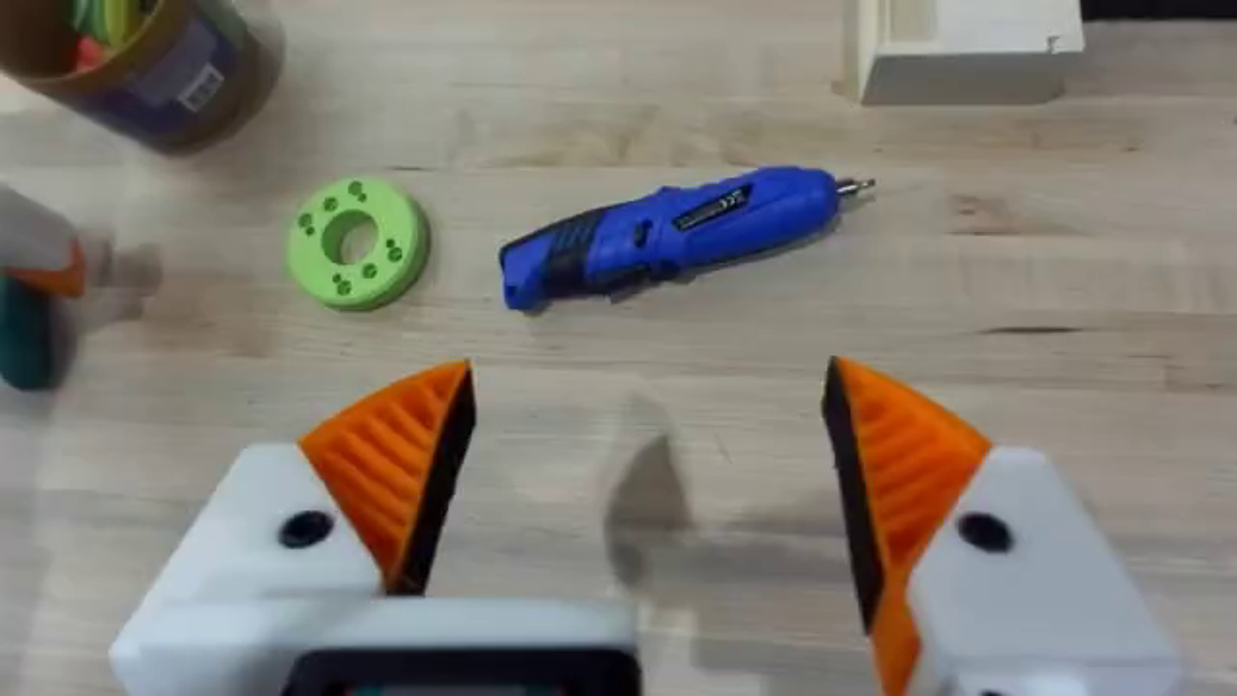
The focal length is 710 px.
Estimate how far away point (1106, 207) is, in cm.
41.5
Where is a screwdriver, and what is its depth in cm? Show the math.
Position in the image: (665, 231)
Opposite edges: (501, 281), (868, 180)
Size in pixels = sqrt((868 - 501)^2 + (281 - 180)^2) = 381 px
Actual size ≈ 23.1 cm
Depth = focal length * actual size / size in pixels = 710 * 23.1 / 381 = 43.0 cm
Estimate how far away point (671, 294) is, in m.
0.437
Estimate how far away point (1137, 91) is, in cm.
42.9
